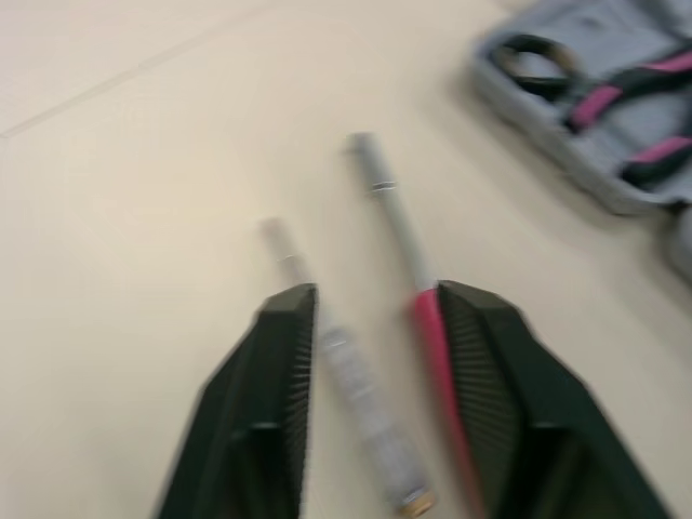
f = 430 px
The camera is separated from the spot at (640, 161) by 0.182 metres.
Of the spot at (604, 282) and the spot at (505, 169), the shallower in depth is the spot at (604, 282).
Relative to the camera, the spot at (284, 210) sits at a depth of 0.203 metres.
The direct distance between the spot at (522, 350) and the spot at (542, 196) works out to 0.157 metres.
The range from the camera to the spot at (522, 350) is 0.067 metres.
